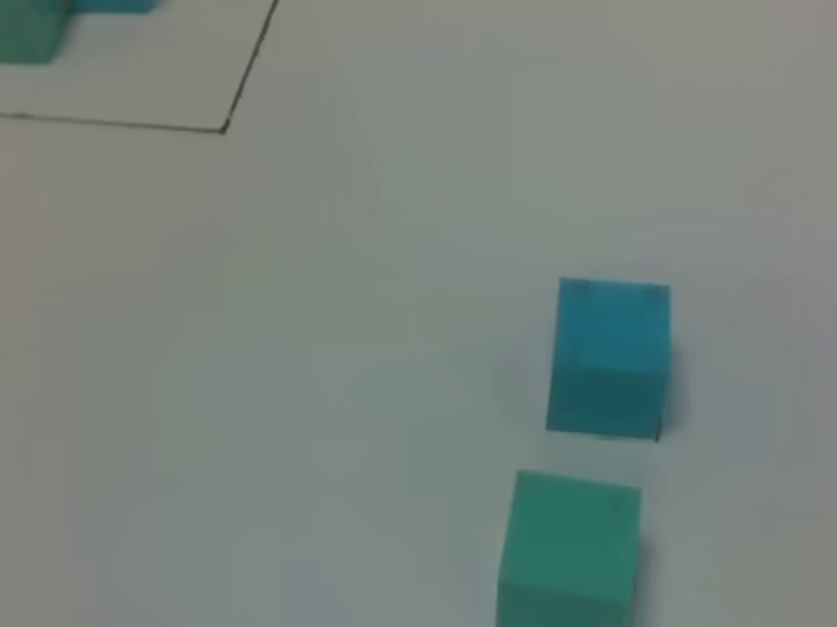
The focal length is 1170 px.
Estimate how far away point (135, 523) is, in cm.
41.3
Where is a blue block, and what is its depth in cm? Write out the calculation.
Location: (612, 327)
Edges: (604, 435), (619, 283)
Size in pixels = sqrt((619 - 604)^2 + (435 - 283)^2) = 153 px
Real size: about 5.5 cm
Distance from the camera = focal length * real size / size in pixels = 1170 * 5.5 / 153 = 42.1 cm
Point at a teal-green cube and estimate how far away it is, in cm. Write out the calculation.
Location: (573, 529)
Edges: (505, 552), (636, 574)
Size in pixels = sqrt((636 - 505)^2 + (574 - 552)^2) = 133 px
Real size: about 4.0 cm
Distance from the camera = focal length * real size / size in pixels = 1170 * 4.0 / 133 = 35.2 cm
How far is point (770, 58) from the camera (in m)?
0.571
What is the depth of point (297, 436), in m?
0.435
